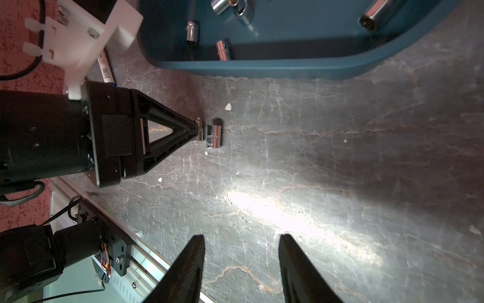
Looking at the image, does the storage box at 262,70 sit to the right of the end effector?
yes
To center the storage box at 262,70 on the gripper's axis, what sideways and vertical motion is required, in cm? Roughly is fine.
It's 2 cm to the right and 8 cm up.
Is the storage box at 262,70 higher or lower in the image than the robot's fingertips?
In the image, the storage box at 262,70 appears higher than the robot's fingertips.
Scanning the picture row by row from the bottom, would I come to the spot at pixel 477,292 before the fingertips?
Yes.
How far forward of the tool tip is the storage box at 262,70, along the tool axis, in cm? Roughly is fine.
6 cm along the approach axis.
